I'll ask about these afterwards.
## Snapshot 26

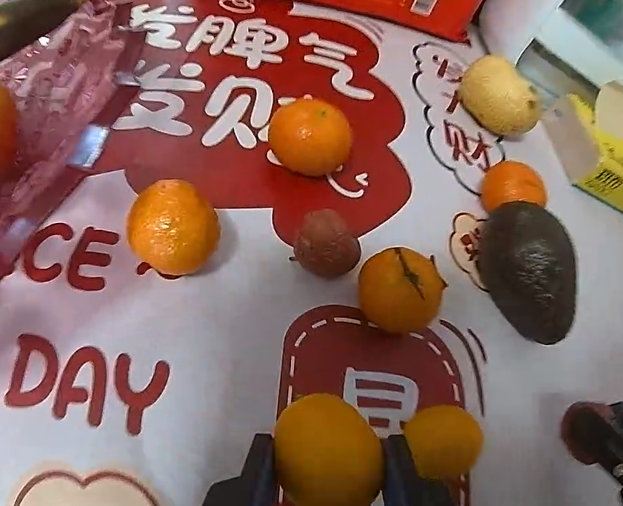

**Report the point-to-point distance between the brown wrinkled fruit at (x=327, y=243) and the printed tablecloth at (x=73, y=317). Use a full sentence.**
The distance from the brown wrinkled fruit at (x=327, y=243) to the printed tablecloth at (x=73, y=317) is 11.5 cm.

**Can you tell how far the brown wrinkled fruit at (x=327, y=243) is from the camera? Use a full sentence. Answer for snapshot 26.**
The depth of the brown wrinkled fruit at (x=327, y=243) is 18.4 cm.

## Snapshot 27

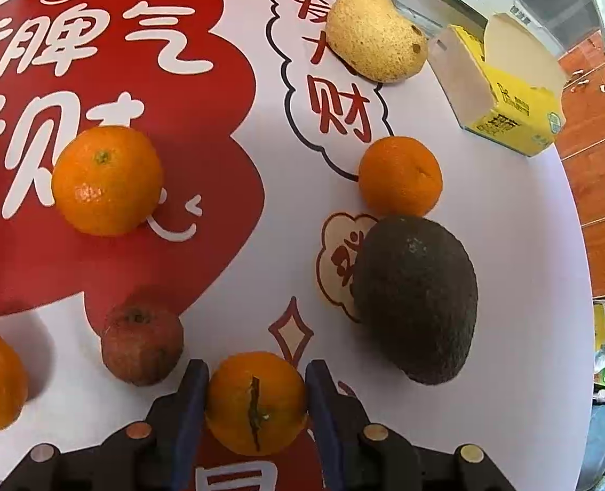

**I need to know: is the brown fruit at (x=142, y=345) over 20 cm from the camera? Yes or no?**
no

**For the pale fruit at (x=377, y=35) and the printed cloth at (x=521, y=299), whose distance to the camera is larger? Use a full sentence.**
Looking at the pale fruit at (x=377, y=35) and the printed cloth at (x=521, y=299), the one further back is the printed cloth.

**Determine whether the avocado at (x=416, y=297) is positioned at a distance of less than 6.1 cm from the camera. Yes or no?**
no

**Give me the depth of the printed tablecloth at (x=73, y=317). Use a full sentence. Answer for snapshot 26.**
In camera coordinates, the printed tablecloth at (x=73, y=317) has a depth of 15.7 cm.

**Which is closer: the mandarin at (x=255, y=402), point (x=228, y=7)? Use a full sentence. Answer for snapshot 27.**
For the mandarin at (x=255, y=402) versus point (x=228, y=7), closer to the camera is the mandarin at (x=255, y=402).

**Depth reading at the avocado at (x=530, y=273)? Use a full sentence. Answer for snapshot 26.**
The estimated depth of the avocado at (x=530, y=273) from the camera is 19.6 cm.

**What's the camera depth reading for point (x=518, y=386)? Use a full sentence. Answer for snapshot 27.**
The camera is separated from point (x=518, y=386) by 20.3 cm.

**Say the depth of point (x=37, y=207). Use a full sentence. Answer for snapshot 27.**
The depth of point (x=37, y=207) is 11.1 cm.

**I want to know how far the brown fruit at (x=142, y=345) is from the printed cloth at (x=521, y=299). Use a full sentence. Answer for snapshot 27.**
Taking depth into account, the brown fruit at (x=142, y=345) and the printed cloth at (x=521, y=299) are 26.9 cm apart.

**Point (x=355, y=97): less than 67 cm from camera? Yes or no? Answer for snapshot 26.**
yes

